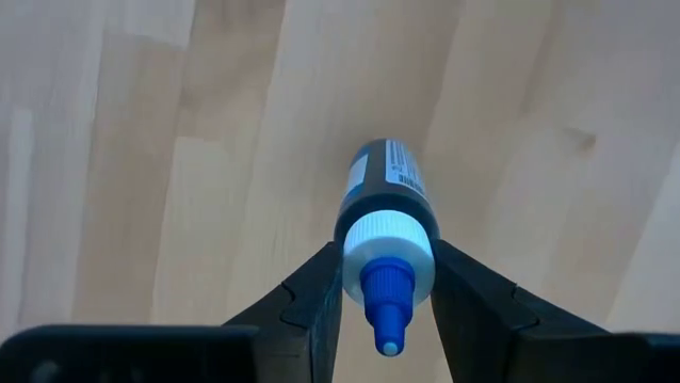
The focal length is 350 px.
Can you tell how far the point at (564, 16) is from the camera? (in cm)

Its depth is about 19 centimetres.

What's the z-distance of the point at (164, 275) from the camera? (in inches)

About 9 inches from the camera.

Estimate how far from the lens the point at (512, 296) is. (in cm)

7 centimetres from the camera.

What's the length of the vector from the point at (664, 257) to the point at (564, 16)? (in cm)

16 centimetres

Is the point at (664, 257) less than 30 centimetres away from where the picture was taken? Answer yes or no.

yes

